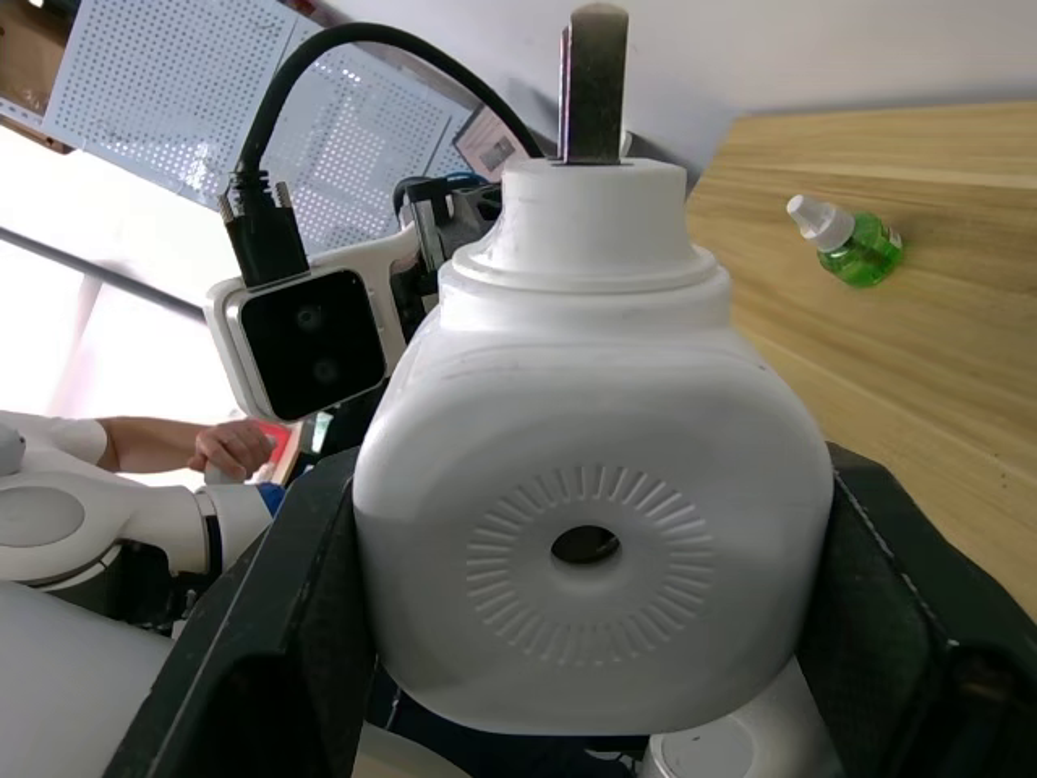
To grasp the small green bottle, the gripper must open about 3.7 cm.
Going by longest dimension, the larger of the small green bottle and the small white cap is the small green bottle.
